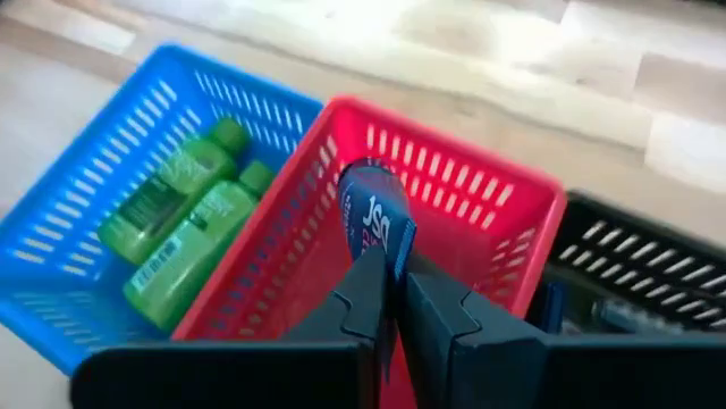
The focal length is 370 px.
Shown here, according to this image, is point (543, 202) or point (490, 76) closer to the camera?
point (543, 202)

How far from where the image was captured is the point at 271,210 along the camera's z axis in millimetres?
162

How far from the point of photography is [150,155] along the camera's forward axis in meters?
0.220

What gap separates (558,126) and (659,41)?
0.321 ft

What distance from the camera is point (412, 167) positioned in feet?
0.622

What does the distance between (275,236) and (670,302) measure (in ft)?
0.615

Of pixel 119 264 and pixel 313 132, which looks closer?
pixel 313 132

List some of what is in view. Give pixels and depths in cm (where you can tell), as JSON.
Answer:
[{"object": "dark blue sachet", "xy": [374, 216]}, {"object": "black basket", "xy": [635, 283], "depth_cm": 17.3}, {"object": "red basket", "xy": [488, 227], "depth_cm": 19.5}]

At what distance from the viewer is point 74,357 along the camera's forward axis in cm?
14.7

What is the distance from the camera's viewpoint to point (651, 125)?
0.220 metres

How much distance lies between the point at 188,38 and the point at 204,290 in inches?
8.99

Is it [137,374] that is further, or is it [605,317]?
[605,317]

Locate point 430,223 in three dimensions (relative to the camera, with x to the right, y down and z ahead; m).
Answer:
(0.038, 0.011, 0.207)

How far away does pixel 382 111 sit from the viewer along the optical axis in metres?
0.171

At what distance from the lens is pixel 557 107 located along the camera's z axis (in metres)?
0.232

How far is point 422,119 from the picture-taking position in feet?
0.783

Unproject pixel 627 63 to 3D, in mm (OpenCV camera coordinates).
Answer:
(174, -91, 239)

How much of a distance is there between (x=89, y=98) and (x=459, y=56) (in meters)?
0.275
